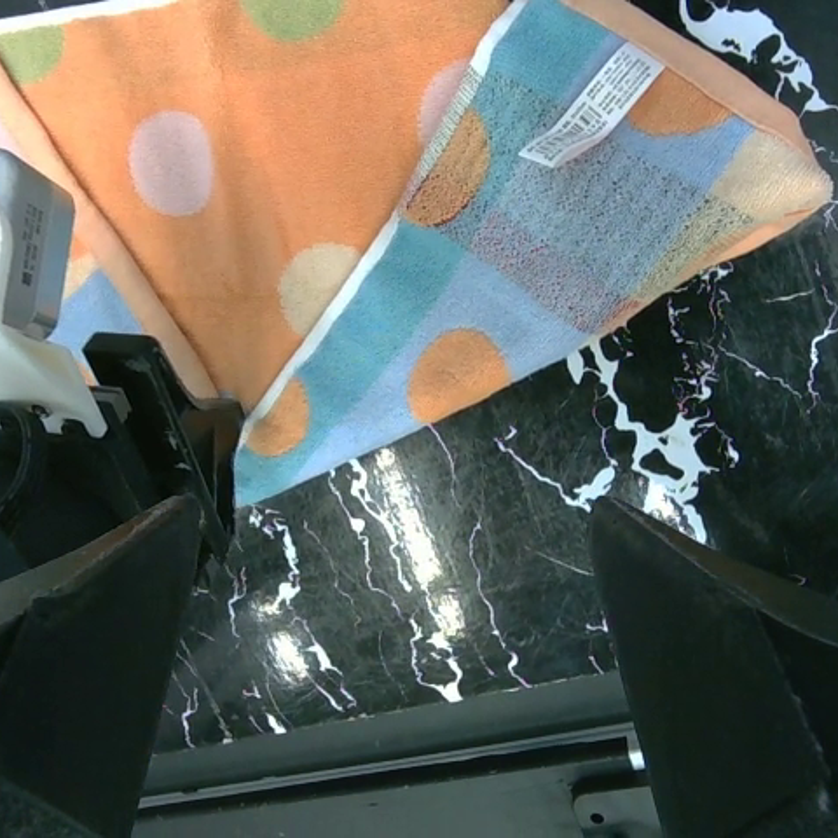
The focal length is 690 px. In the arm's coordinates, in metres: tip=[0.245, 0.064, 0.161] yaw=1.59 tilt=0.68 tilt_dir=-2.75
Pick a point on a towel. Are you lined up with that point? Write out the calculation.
Towel: at (355, 304)
Where the gripper would land if lowered straight down: (492, 396)
Error right in the picture ≈ -0.060 m
Error up in the picture ≈ 0.036 m
Picture right, in the arm's axes = (cos(yaw), sin(yaw)) = (cos(1.59), sin(1.59)) = (-0.019, 1.000)
Picture up, in the arm's axes = (-sin(yaw), cos(yaw)) = (-1.000, -0.019)
Move = error right × picture right + error up × picture up = -0.060 × (-0.019, 1.000) + 0.036 × (-1.000, -0.019) = (-0.035, -0.061) m
New position = tip + move = (0.245, 0.064) + (-0.035, -0.061) = (0.210, 0.003) m
Length of the move = √((-0.035)² + (-0.061)²) = 0.070 m
Lined up (within 0.02 m)? 0.070 ≥ 0.02, so no
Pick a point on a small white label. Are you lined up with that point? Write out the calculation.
Small white label: at (631, 68)
Where the gripper would land if lowered straight down: (492, 396)
Error right in the picture ≈ 0.046 m
Error up in the picture ≈ 0.114 m
Picture right, in the arm's axes = (cos(yaw), sin(yaw)) = (cos(1.59), sin(1.59)) = (-0.019, 1.000)
Picture up, in the arm's axes = (-sin(yaw), cos(yaw)) = (-1.000, -0.019)
Move = error right × picture right + error up × picture up = 0.046 × (-0.019, 1.000) + 0.114 × (-1.000, -0.019) = (-0.115, 0.044) m
New position = tip + move = (0.245, 0.064) + (-0.115, 0.044) = (0.130, 0.108) m
Length of the move = √((-0.115)² + 0.044²) = 0.123 m
Lined up (within 0.02 m)? 0.123 ≥ 0.02, so no
